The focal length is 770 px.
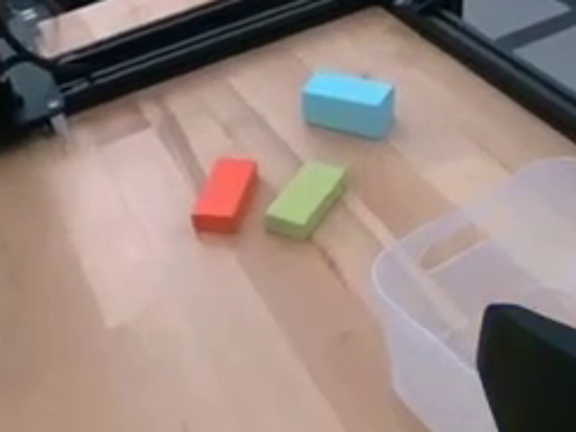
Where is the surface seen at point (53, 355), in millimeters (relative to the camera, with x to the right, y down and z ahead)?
(-142, 84, 440)

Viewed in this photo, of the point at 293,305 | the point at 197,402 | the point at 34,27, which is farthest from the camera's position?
the point at 34,27

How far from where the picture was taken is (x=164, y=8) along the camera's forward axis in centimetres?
74.0

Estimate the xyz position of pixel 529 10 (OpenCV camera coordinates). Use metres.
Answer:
(0.679, -0.592, 2.316)

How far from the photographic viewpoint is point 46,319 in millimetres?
460

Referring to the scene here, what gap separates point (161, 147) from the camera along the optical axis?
1.908 ft

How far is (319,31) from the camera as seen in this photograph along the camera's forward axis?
2.246 ft

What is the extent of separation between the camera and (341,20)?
69.8 cm

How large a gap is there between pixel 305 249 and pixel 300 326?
63 millimetres

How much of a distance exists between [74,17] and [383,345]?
0.498m

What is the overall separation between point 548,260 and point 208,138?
26.0 cm

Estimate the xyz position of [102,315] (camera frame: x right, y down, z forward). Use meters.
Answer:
(-0.116, 0.062, 0.461)

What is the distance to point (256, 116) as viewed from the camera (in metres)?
0.599

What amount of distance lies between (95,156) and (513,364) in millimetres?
513

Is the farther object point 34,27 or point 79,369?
point 34,27

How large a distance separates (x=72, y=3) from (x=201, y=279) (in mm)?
2178

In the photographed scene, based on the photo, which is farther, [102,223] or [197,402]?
[102,223]

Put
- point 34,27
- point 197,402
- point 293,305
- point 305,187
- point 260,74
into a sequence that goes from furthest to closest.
point 34,27
point 260,74
point 305,187
point 293,305
point 197,402

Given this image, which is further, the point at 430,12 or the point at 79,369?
the point at 430,12

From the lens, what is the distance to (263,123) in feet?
1.948

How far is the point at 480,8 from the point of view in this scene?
7.689 ft

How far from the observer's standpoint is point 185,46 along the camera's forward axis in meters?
0.659

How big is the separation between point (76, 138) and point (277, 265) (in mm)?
224
